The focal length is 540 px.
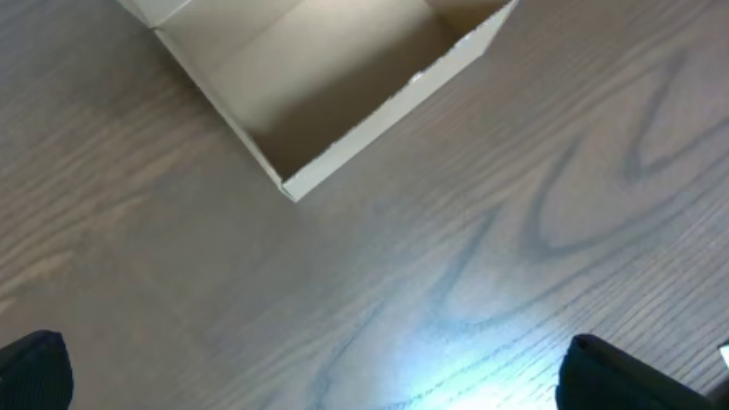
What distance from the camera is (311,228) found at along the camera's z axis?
0.418 meters

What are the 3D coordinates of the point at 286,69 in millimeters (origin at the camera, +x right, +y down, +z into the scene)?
(-64, -111, 428)

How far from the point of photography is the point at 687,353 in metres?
0.420

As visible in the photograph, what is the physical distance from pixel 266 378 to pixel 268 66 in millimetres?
246

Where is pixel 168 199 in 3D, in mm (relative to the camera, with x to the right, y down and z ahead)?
(-158, -5, 416)

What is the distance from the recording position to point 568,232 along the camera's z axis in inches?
16.70

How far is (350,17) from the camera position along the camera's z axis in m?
0.433

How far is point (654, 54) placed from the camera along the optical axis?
0.438 m

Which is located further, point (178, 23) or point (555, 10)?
point (555, 10)

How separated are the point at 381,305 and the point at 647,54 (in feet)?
0.947

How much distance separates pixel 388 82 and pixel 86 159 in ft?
0.838

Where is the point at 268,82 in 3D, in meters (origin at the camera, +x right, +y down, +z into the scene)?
(-0.079, -0.100, 0.426)

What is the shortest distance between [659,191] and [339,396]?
289 mm

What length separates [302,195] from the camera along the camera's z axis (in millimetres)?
418

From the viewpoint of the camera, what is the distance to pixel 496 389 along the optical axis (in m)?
0.413

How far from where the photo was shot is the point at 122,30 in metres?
0.427

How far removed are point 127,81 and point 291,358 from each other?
0.860 feet

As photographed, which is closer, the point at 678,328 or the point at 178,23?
the point at 178,23

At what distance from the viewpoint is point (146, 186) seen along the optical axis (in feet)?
1.364

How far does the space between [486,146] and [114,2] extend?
335 millimetres

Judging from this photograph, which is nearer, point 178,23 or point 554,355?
point 178,23
